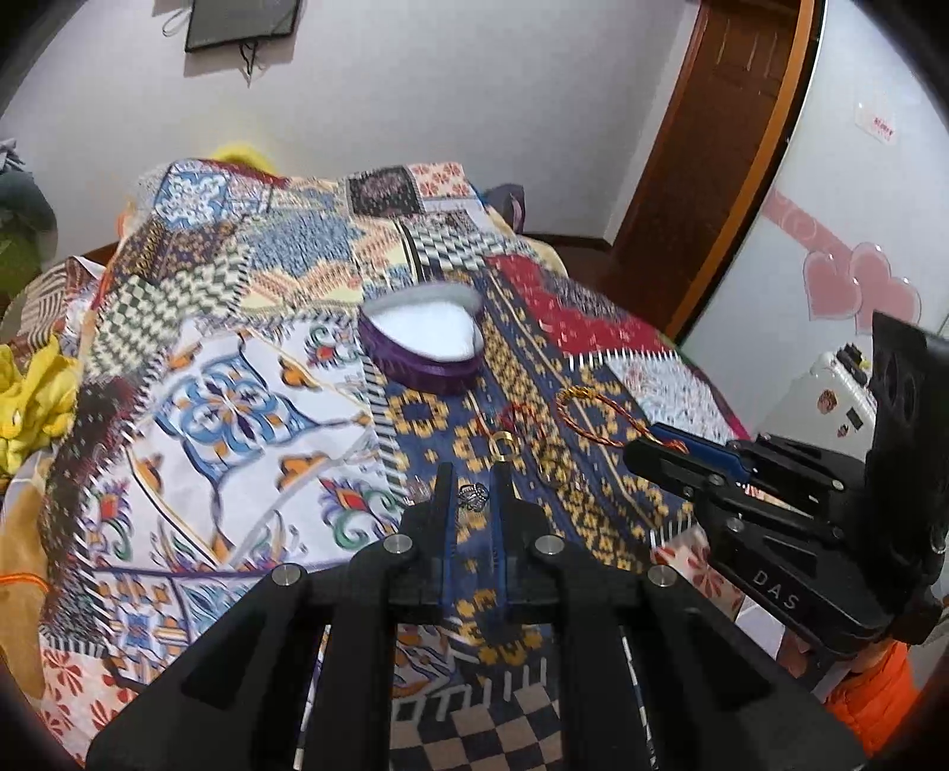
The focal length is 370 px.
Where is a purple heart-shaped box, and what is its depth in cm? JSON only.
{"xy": [433, 376], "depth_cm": 23.7}
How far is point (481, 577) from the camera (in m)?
0.161
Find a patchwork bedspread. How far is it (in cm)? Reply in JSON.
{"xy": [238, 440], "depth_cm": 16.6}
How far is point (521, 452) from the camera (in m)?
0.225
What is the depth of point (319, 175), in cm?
114.7
